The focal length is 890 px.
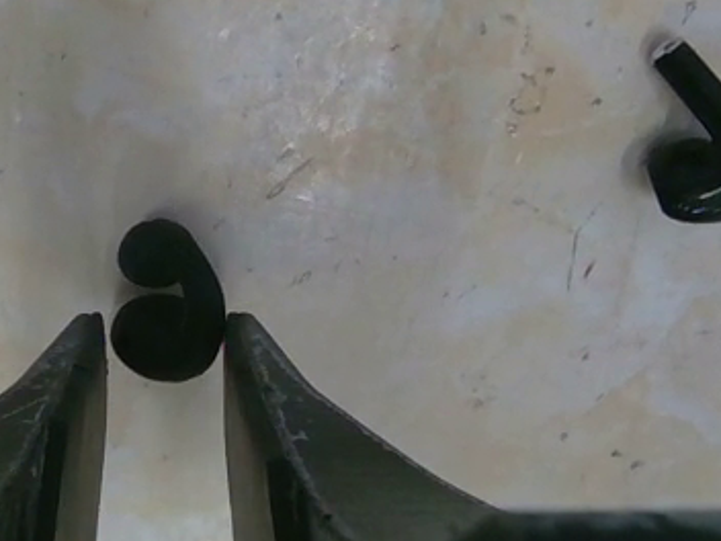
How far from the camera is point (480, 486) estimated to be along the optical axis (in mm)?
190

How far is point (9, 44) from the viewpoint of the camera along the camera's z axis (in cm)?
13.0

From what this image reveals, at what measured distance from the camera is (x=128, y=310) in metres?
0.150

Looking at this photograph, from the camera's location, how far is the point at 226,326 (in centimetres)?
15.5

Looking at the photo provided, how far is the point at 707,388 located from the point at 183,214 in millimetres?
112

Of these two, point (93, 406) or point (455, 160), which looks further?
point (455, 160)

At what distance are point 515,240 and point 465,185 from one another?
0.015 m

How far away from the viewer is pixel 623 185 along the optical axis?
169mm

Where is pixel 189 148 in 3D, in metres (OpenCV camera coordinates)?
(-0.029, -0.020, 0.145)

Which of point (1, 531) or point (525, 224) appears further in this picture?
point (525, 224)

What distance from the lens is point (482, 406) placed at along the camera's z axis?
18.2cm

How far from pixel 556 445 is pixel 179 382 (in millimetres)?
78

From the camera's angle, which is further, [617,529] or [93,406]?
[93,406]

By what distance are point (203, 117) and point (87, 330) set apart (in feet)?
0.132

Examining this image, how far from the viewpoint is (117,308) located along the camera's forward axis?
154 mm

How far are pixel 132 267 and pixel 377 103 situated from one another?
0.164 ft

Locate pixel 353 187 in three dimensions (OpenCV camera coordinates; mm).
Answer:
(-2, -14, 156)

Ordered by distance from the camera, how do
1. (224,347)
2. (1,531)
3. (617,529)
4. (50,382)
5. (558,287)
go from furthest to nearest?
1. (558,287)
2. (224,347)
3. (50,382)
4. (1,531)
5. (617,529)

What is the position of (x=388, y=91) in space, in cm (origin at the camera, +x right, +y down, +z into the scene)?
(0.4, -3.0, 15.0)

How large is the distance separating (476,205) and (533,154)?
13 mm

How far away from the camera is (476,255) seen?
0.167m

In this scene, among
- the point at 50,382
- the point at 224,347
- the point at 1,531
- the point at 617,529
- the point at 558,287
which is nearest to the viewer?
the point at 617,529

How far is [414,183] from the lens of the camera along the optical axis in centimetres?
15.8
